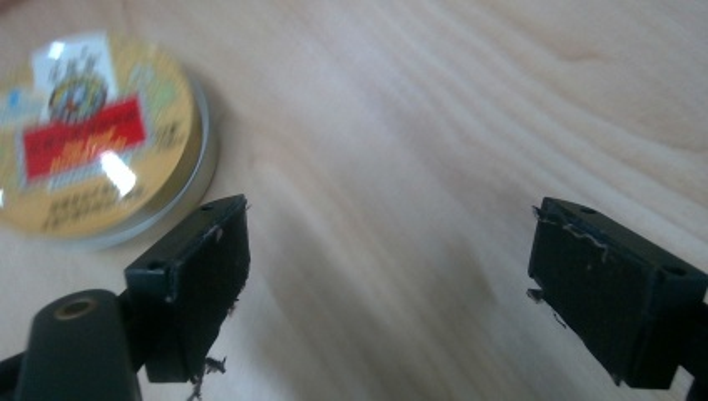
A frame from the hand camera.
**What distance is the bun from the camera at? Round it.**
No bun in view, so I can't say.

**Give the pixel coordinates of the tin.**
91,141

